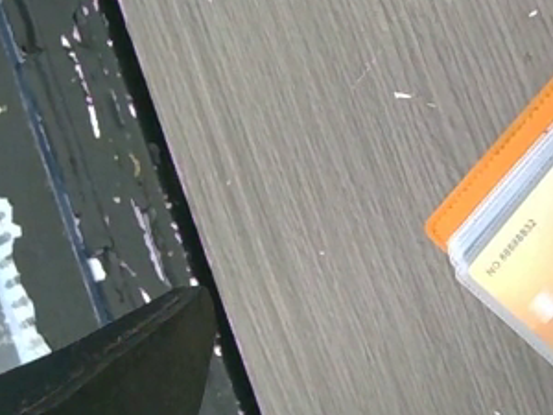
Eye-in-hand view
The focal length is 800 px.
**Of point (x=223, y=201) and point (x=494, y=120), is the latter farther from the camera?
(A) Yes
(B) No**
(B) No

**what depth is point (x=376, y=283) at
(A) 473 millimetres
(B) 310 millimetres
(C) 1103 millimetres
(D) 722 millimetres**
(B) 310 millimetres

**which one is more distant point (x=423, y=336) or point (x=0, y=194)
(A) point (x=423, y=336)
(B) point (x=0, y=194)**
(B) point (x=0, y=194)

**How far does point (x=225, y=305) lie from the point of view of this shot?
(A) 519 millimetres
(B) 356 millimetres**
(B) 356 millimetres

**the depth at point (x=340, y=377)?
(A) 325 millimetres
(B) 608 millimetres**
(A) 325 millimetres

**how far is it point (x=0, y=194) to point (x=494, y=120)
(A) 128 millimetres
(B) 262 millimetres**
(B) 262 millimetres

